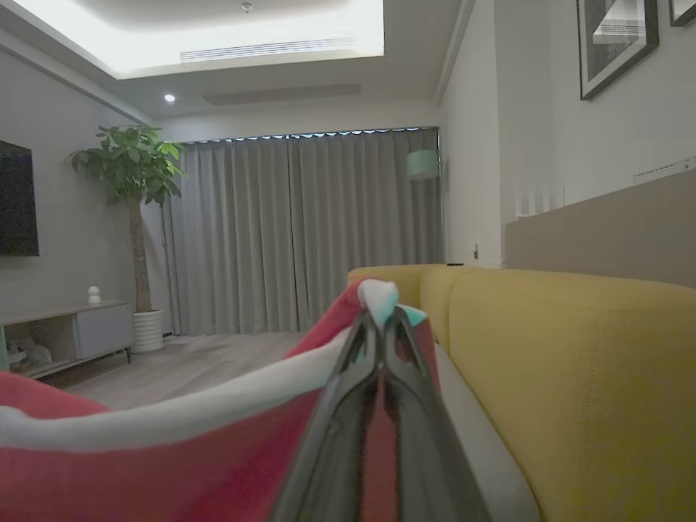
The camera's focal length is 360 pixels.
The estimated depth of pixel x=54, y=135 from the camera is 277 centimeters.
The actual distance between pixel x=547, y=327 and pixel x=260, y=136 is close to 367 centimeters.
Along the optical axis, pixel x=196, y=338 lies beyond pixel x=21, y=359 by 144 centimeters.
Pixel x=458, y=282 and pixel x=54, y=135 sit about 307 centimeters from each other.
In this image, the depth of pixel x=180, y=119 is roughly 386 centimeters.
